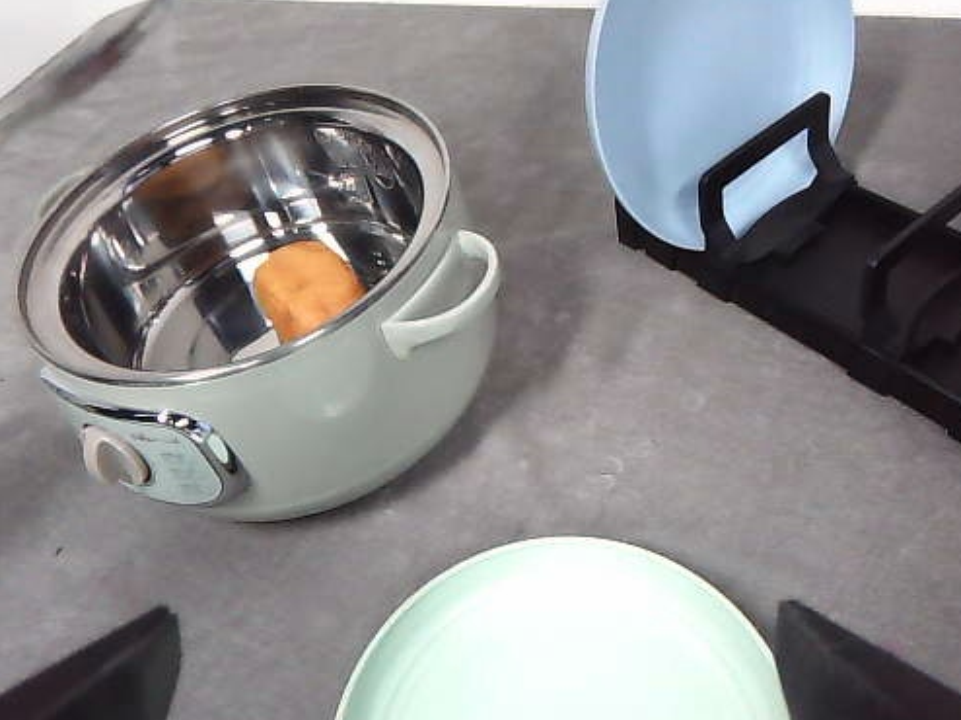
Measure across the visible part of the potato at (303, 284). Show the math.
Actual span ≈ 5.3 cm
Endpoints: (263, 312), (342, 259)
Span in the image = √((342 − 263)² + (312 − 259)²) = 95 px
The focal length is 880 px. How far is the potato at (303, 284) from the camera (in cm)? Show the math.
Depth = focal length × actual span / span in the image = 880 × 5.3 / 95 = 49.1 cm
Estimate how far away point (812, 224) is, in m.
0.542
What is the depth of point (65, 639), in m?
0.481
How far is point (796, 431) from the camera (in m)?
0.472
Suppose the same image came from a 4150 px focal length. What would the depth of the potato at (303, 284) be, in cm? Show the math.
Depth = focal length × actual span / span in the image = 4150 × 5.3 / 95 = 231.5 cm
